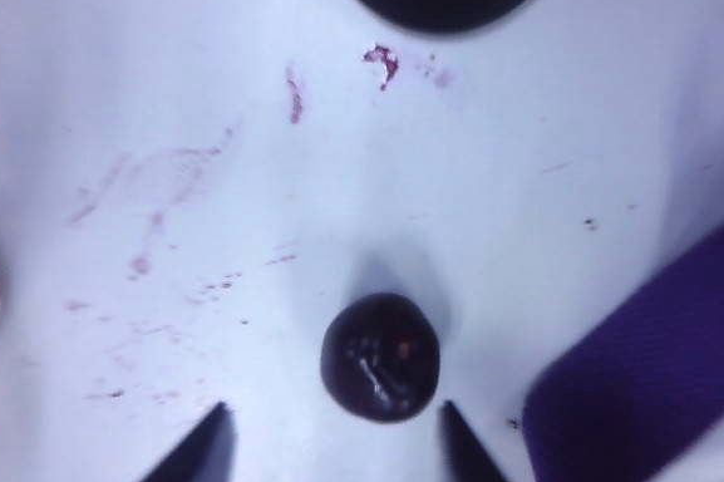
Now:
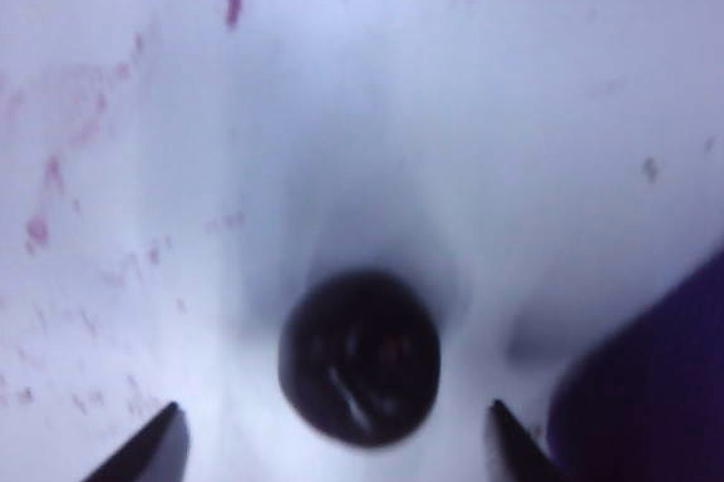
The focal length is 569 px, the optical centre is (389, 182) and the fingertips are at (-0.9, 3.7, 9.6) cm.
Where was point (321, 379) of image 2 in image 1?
[354, 370]
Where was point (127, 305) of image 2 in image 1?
[204, 321]
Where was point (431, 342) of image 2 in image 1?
[432, 346]
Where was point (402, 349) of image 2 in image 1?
[412, 350]
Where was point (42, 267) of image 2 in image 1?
[141, 293]
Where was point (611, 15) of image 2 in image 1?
[558, 117]
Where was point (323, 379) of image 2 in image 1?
[355, 370]
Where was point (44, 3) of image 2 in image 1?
[160, 104]
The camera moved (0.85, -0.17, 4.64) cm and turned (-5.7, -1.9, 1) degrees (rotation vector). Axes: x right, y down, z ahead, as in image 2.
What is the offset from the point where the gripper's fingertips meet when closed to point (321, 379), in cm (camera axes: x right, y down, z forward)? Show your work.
In image 1: (354, 370)
Lens distortion: small
Without the rotation = (354, 370) rotated by (5.7, 1.9, -1) degrees = (376, 309)
Parallax in y = 309 − 379 = -70 px
Pixels from centre = 309 − 182 = 127 px
Depth = (focal length × move down − pixels from centre × move ahead) ÷ parallax = (569 × (-0.17) − 127 × 4.64) ÷ (-70) = (-96.73 − 589.28) ÷ (-70) = -686.01 ÷ (-70) = 9.8 cm
Right of the camera = (x − centre x) × depth ÷ focal length = (321 − 389) × 9.8 ÷ 569 = -1.2 cm
Down from the camera = (y − centre y) × depth ÷ focal length = (379 − 182) × 9.8 ÷ 569 = 3.4 cm
From the fingertips = (right, down, depth) − fingertips = (-1.2, 3.4, 9.8) − (-0.9, 3.7, 9.6) = (-0.3, -0.3, 0.2) cm
Would closing now pinch that exact spot? yes
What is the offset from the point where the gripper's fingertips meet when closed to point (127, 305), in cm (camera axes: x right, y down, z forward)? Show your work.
In image 1: (204, 321)
Lens distortion: small
Without the rotation = (204, 321) rotated by (5.7, 1.9, -1) degrees = (230, 264)
Parallax in x = 230 − 127 = 103 px
Pixels from centre = 230 − 389 = -159 px
Depth = (focal length × move right − pixels from centre × move ahead) ÷ parallax = (569 × 0.85 − (-159) × 4.64) ÷ 103 = (483.65 − (-737.76)) ÷ 103 = 1221.41 ÷ 103 = 11.9 cm
Right of the camera = (x − centre x) × depth ÷ focal length = (127 − 389) × 11.9 ÷ 569 = -5.5 cm
Down from the camera = (y − centre y) × depth ÷ focal length = (305 − 182) × 11.9 ÷ 569 = 2.6 cm
From the fingertips = (right, down, depth) − fingertips = (-5.5, 2.6, 11.9) − (-0.9, 3.7, 9.6) = (-4.6, -1.1, 2.3) cm
Would closing now pinch that exact spot? no
